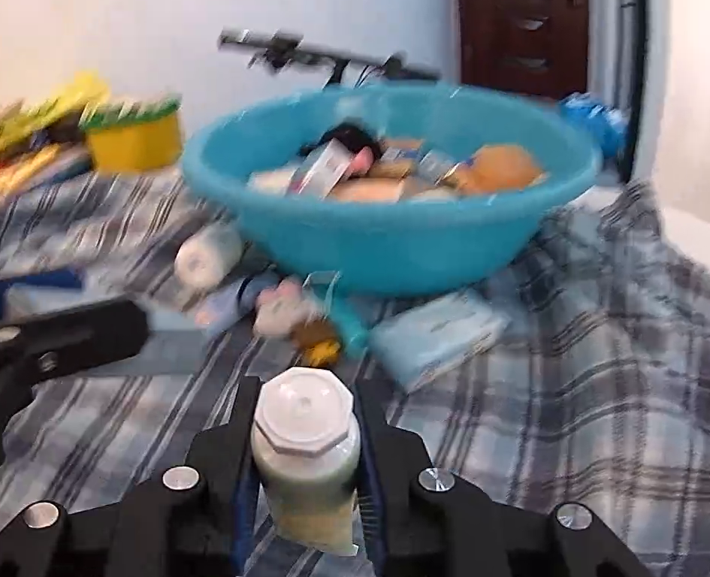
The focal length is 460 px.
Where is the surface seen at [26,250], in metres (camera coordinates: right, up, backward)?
(-0.339, 0.038, -0.392)

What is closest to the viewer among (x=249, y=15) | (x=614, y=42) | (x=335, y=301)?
(x=335, y=301)

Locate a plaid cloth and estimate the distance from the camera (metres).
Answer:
(642,373), 0.206 metres

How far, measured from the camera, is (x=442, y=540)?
0.226 feet

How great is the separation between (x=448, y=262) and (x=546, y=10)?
12.942 ft

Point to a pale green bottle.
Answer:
(307, 448)

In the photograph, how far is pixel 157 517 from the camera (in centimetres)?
6.5

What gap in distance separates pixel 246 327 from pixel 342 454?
229 mm

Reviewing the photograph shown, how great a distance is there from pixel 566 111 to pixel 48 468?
9.119 feet

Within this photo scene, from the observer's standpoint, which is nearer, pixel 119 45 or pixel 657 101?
pixel 119 45

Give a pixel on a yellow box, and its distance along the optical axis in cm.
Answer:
[134,136], 54.4 cm

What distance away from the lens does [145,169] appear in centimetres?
57.9

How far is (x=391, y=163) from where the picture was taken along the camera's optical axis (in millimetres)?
440

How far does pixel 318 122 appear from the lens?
487 mm

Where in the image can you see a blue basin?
(394, 237)

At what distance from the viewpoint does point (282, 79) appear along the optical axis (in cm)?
140.8

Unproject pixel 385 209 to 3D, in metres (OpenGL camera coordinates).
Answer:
(0.016, 0.040, -0.234)

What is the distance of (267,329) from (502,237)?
0.161m

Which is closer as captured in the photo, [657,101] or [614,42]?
[657,101]

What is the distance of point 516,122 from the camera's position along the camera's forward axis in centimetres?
42.1

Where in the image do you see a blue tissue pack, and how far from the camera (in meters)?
(435, 335), 0.267 meters

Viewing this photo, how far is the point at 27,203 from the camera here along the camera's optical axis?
0.415 metres
